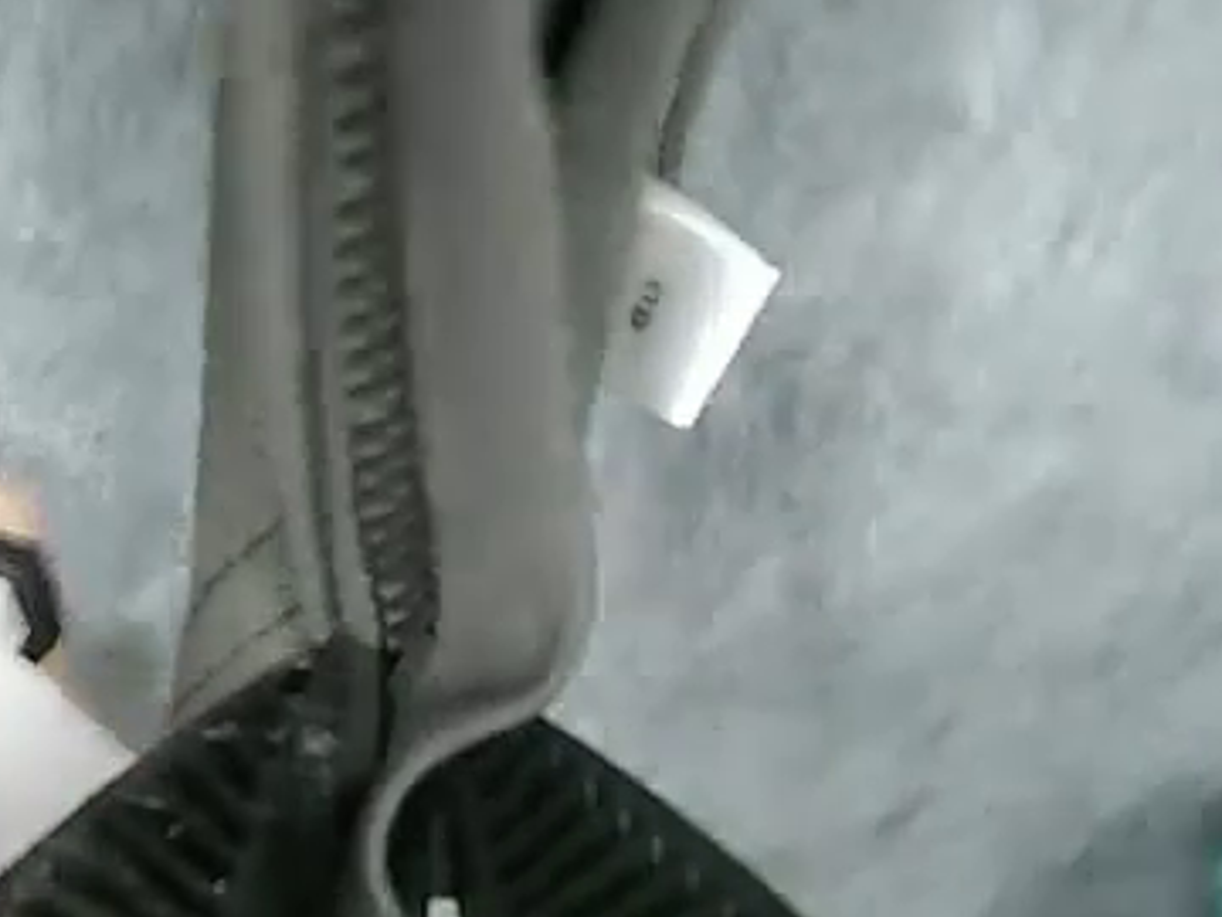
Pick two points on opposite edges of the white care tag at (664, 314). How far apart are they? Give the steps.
Real size ~ 2.1 cm
Endpoints: (629, 373), (720, 222)
Apparent size = sqrt((720 - 629)**2 + (373 - 222)**2) = 176 px
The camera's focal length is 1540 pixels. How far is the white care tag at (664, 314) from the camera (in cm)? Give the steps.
Distance = focal length * real size / apparent size = 1540 * 2.1 / 176 = 18.4 cm
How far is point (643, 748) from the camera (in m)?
0.237
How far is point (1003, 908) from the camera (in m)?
0.253
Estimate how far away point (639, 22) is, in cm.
16.7
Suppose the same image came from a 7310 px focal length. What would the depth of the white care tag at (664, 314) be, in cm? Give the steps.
Distance = focal length * real size / apparent size = 7310 * 2.1 / 176 = 87.2 cm
